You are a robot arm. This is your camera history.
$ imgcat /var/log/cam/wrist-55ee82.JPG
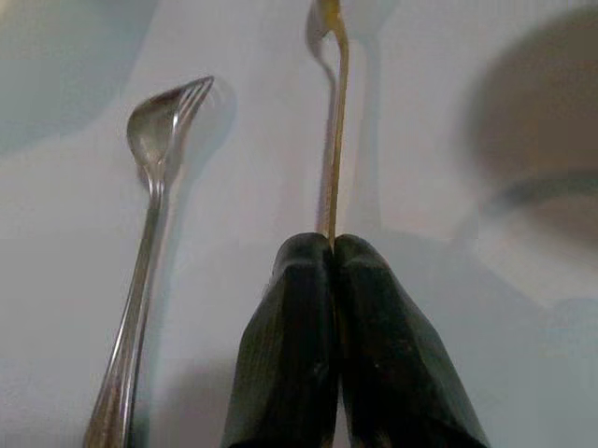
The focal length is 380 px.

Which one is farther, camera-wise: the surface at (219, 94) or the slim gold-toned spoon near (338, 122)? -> surface at (219, 94)
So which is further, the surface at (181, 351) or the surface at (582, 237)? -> surface at (181, 351)
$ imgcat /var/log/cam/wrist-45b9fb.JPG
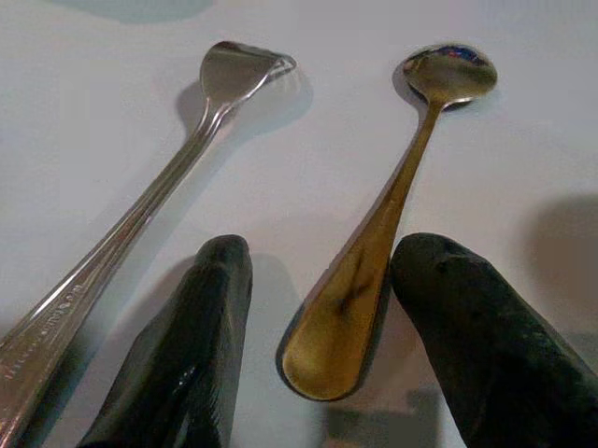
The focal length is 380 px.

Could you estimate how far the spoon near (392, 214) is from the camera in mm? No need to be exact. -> 118
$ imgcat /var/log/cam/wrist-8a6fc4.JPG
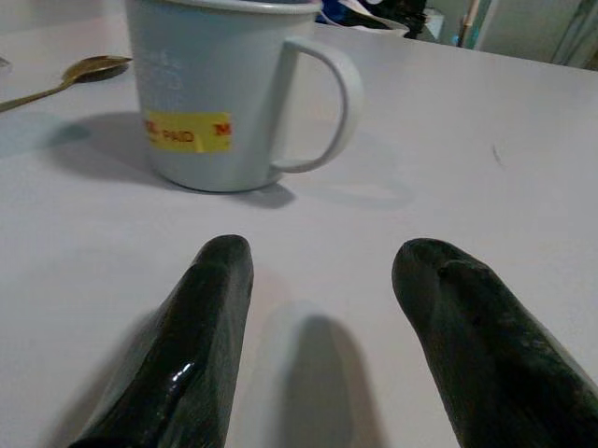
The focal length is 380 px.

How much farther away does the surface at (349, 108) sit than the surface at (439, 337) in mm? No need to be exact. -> 61
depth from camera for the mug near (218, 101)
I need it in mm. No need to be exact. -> 147
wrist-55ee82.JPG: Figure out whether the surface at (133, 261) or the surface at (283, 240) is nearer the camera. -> surface at (283, 240)
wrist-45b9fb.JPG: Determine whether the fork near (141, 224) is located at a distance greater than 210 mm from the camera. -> No.
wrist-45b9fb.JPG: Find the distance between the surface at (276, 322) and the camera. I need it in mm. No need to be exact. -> 95
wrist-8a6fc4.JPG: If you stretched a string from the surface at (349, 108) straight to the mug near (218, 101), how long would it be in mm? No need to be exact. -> 50
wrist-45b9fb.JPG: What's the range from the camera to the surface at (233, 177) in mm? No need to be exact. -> 122
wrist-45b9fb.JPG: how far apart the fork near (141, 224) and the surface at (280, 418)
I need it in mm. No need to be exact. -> 63
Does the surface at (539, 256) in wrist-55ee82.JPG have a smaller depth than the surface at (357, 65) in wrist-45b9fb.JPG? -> Yes.
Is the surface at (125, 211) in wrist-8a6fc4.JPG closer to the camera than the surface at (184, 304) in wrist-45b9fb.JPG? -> No.
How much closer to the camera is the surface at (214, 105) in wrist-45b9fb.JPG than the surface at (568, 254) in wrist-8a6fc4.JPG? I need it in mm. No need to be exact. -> 42
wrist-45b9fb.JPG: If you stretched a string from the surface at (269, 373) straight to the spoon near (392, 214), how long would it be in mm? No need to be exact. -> 60
